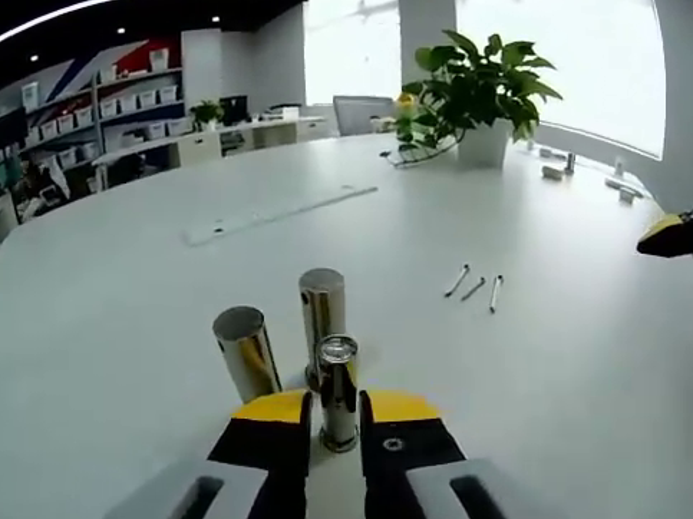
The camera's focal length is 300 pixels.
Q1. depth of the surface at [180, 99]
A1. roughly 398.3cm

Q2. what depth is the surface at [464, 113] at
A2. roughly 60.8cm

Q3. Locate any taller pins and estimate the distance from the camera (cm). Not visible? Then just say "null".
A3. [246, 354], 9.9cm

